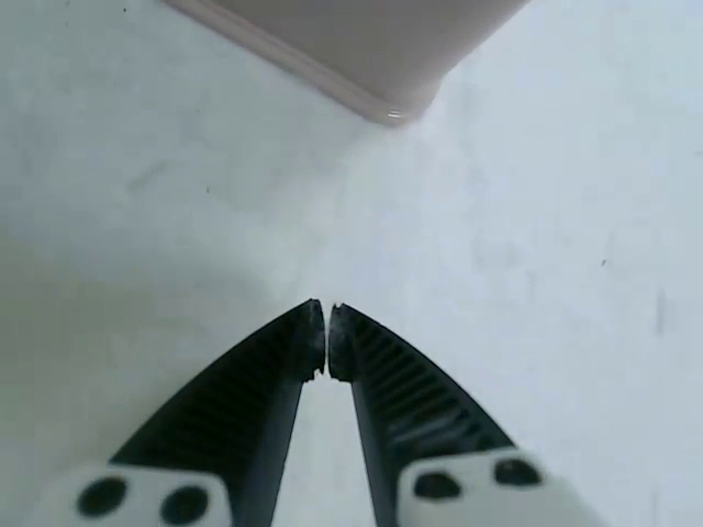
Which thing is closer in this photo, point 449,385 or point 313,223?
point 449,385

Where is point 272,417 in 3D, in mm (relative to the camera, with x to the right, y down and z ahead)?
(-18, 30, 97)

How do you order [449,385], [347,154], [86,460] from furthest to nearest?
[347,154], [86,460], [449,385]

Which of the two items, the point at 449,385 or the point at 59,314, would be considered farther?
the point at 59,314

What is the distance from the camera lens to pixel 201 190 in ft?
0.512

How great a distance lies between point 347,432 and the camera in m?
0.158

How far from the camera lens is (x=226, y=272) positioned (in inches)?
6.08

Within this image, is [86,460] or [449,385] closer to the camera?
[449,385]

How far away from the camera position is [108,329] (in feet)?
0.462

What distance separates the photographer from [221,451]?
0.284ft

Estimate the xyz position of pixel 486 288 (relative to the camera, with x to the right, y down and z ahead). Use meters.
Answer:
(0.045, 0.009, 0.182)

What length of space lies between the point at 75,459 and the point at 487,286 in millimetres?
140

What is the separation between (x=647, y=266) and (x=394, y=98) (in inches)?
4.97

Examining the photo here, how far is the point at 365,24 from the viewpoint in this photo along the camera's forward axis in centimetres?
15.7

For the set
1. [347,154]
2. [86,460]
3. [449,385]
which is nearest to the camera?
[449,385]

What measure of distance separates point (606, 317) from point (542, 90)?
97mm

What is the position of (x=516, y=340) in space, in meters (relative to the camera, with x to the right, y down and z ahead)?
(0.056, 0.028, 0.182)

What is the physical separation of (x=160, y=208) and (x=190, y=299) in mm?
29

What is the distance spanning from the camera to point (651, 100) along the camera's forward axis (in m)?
0.227

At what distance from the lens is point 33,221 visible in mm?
140

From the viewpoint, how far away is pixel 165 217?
0.151m

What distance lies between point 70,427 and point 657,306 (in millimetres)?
214

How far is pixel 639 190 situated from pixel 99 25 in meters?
0.215
